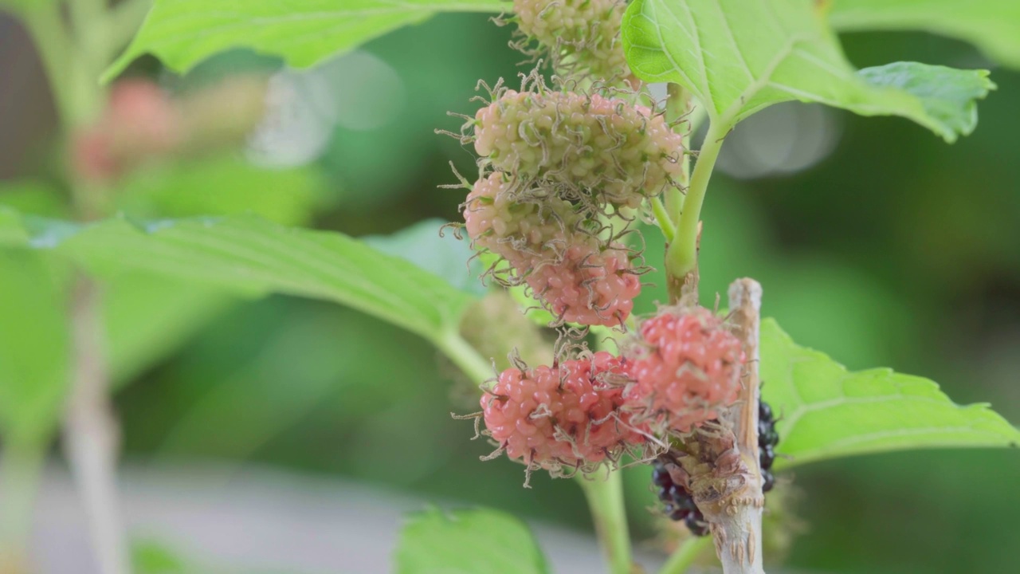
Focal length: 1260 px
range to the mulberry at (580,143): 12.3 cm
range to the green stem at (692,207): 13.0 cm
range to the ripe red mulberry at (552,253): 12.6 cm
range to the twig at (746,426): 13.3 cm
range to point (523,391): 13.1 cm
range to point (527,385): 13.2 cm
